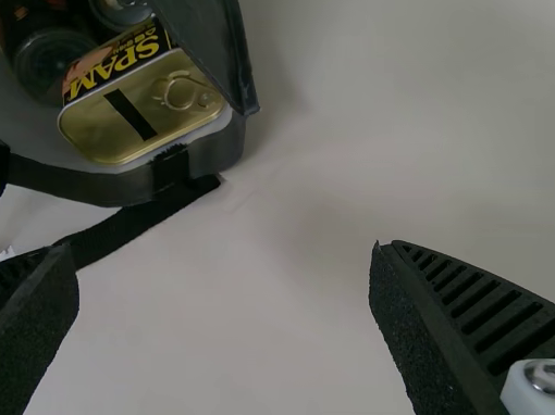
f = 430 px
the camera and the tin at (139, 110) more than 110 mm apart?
yep
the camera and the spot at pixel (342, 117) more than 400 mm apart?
nope
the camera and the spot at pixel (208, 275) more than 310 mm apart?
nope
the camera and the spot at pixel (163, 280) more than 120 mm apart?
yep
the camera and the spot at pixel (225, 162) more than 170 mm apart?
yep
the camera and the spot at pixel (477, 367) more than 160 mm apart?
nope
